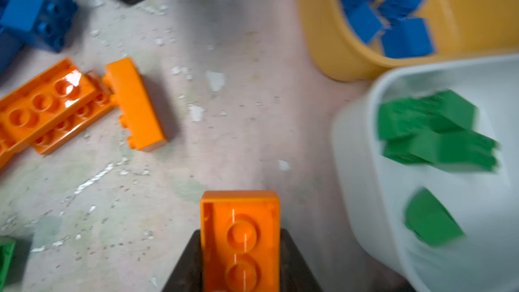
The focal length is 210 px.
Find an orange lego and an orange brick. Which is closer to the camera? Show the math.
Orange lego: at (239, 214), depth ~ 8.2 cm
Orange brick: at (30, 111), depth ~ 14.9 cm
Comparison: 8.2 < 14.9
Closer: orange lego
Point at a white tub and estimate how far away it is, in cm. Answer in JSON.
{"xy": [481, 266], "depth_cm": 18.8}
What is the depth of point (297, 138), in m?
0.210
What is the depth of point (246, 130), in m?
0.200
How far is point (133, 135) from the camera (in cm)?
14.8
